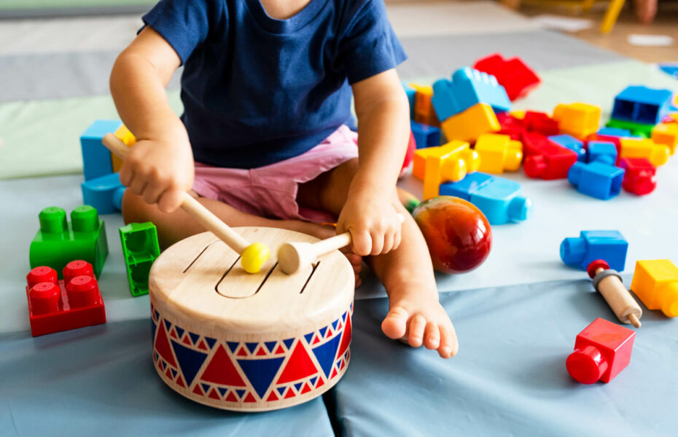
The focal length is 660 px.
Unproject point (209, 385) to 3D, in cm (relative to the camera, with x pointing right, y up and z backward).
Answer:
(-11, -15, -57)

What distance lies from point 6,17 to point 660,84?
2.11 meters

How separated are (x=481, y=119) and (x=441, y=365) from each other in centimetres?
63

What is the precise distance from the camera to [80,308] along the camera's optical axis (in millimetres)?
694

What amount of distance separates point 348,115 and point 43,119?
72cm

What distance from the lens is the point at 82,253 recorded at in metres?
0.77

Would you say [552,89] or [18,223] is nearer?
[18,223]

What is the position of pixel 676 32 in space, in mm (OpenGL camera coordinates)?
(1265, 699, -2475)

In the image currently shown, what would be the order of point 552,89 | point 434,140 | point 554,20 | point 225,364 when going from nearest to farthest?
point 225,364 → point 434,140 → point 552,89 → point 554,20

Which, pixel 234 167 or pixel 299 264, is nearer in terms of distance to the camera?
pixel 299 264

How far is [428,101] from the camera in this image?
1.26m

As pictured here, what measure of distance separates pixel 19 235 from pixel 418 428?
0.61m

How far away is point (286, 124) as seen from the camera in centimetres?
87

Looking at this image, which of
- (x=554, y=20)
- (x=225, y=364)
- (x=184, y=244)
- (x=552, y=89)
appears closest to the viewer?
(x=225, y=364)

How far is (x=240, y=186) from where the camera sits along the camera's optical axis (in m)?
0.89

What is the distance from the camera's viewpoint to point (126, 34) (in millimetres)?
2127

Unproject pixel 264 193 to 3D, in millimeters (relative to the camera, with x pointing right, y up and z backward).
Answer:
(-101, 34, -891)

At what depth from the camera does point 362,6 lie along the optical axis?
2.66 ft

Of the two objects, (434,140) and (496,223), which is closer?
(496,223)

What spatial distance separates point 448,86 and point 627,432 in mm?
779

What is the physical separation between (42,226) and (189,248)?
0.26 meters

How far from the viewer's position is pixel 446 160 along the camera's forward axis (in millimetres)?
991

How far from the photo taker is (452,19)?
2479mm
